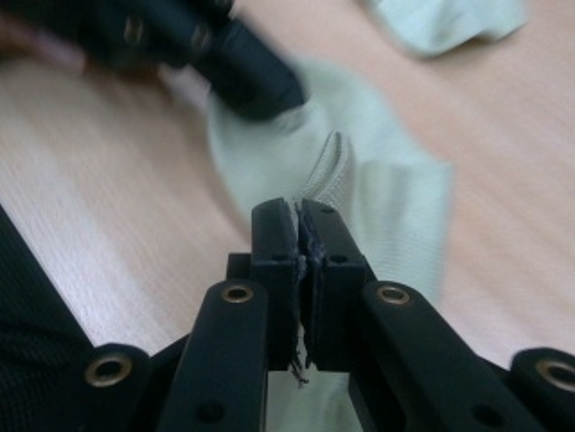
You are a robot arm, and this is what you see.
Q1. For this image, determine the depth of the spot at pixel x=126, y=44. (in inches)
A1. 4.5

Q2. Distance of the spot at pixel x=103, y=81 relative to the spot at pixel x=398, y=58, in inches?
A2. 5.3

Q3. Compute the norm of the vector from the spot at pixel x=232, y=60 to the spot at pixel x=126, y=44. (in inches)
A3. 1.4

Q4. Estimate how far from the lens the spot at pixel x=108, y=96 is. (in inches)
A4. 6.4

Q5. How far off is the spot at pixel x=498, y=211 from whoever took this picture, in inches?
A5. 6.3

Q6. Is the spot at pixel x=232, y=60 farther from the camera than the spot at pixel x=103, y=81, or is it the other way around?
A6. spot at pixel x=103, y=81

